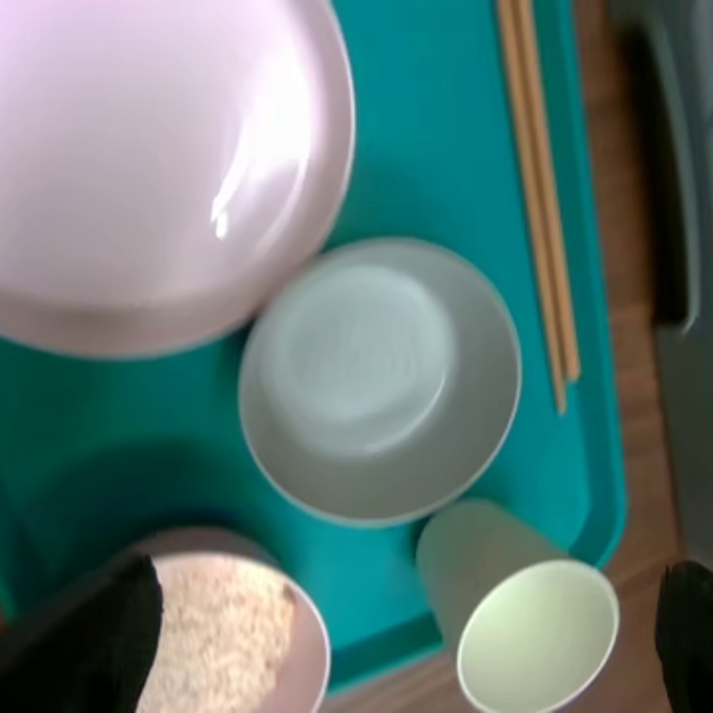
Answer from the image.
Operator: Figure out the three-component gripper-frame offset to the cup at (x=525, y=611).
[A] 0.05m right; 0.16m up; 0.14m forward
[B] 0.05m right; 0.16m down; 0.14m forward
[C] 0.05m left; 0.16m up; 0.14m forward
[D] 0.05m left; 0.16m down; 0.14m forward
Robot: B
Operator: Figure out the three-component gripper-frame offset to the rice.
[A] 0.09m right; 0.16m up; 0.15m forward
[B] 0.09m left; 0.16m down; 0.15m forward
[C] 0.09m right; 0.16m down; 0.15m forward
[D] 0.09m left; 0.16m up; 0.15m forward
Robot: B
